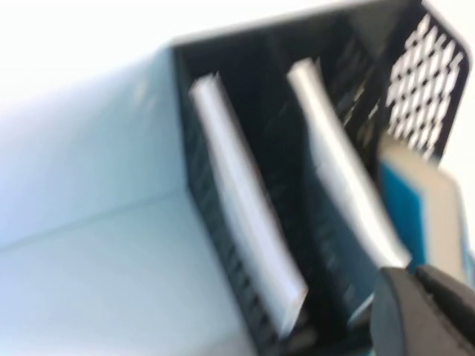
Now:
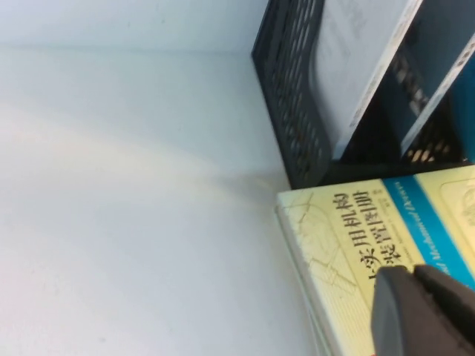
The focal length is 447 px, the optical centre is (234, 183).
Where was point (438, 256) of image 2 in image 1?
out of view
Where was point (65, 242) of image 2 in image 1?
out of view
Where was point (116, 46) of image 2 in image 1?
[46, 233]
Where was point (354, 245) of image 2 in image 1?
out of view
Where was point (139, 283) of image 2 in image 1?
out of view
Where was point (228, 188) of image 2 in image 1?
out of view
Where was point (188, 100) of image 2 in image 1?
[132, 275]
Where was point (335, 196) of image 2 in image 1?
out of view
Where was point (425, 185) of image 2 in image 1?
out of view
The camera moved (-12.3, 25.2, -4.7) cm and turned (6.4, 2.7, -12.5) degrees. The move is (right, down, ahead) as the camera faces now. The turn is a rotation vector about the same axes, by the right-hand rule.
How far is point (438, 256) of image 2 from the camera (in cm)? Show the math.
Match in image 1: out of view, so can't triangulate
Estimated depth ≈ 41.3 cm
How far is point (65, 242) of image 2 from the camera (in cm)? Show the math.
Match in image 1: out of view, so can't triangulate
Estimated depth ≈ 43.9 cm
